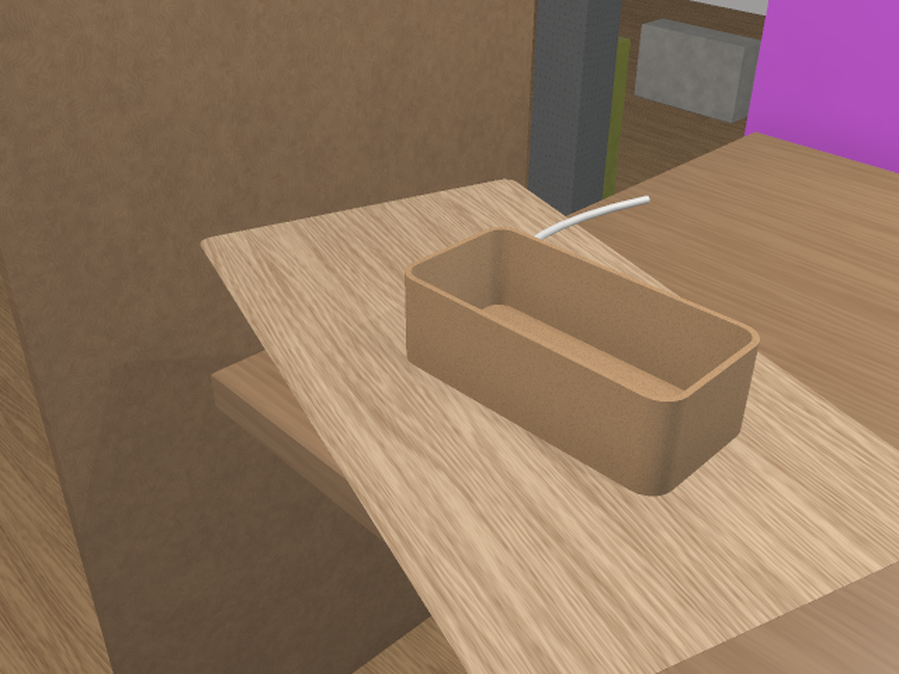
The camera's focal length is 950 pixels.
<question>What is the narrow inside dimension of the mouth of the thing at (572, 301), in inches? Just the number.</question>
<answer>3.7</answer>
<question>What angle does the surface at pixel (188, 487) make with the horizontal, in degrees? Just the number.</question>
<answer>90</answer>
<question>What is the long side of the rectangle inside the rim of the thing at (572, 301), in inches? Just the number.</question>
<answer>7.9</answer>
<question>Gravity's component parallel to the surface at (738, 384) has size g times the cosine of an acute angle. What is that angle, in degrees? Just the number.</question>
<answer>0</answer>
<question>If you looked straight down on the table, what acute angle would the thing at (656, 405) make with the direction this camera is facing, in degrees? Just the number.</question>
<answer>45</answer>
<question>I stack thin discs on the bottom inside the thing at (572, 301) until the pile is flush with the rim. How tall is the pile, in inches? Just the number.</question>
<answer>2.4</answer>
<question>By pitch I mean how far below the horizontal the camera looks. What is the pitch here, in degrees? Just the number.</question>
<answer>32</answer>
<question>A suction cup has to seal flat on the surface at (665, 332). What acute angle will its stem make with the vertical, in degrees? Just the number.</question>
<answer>90</answer>
